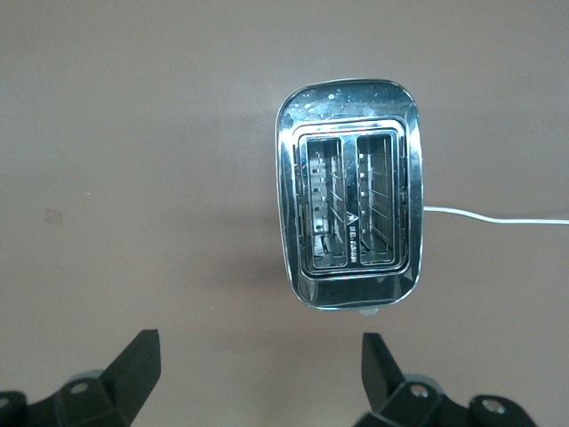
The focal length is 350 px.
the toaster seen at (349,205) vs point (147,247) farther: Point (147,247)
point (107,259) vs point (412,244) farther: Point (107,259)
point (505,324) vs point (109,406) farther: Point (505,324)
3D dist the toaster seen at (349,205) to point (147,247): 367 millimeters
point (383,68) depth estimate: 517 millimeters
Euclidean distance point (383,68) to point (447,302): 394 millimeters
lens-to-point (447,302) distance: 577 millimeters
point (109,406) / point (107,259) distance: 532 millimeters
